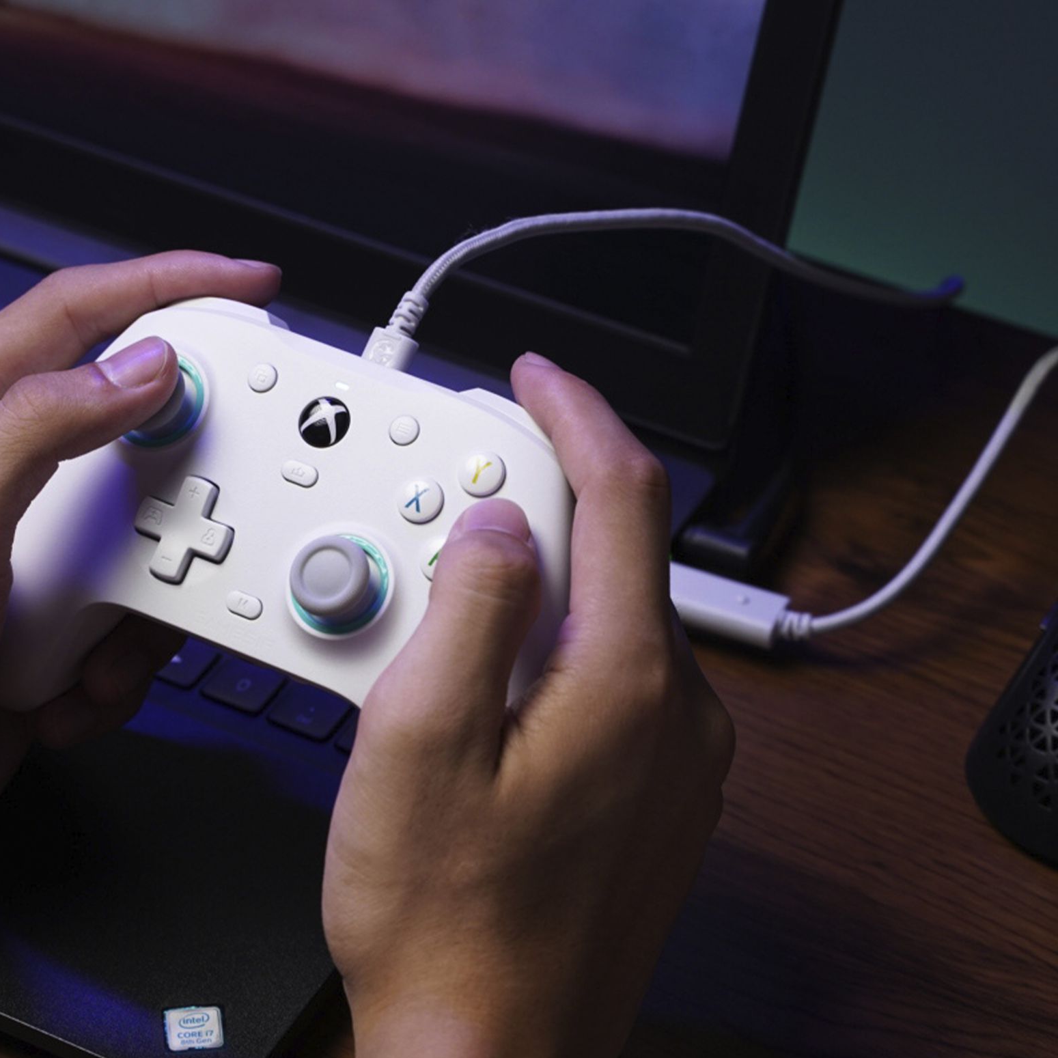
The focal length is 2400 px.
Along its longest axis, how long is the white game controller (cm)? Use a full sentence.
=> The actual length of the white game controller is close to 14.3 cm.
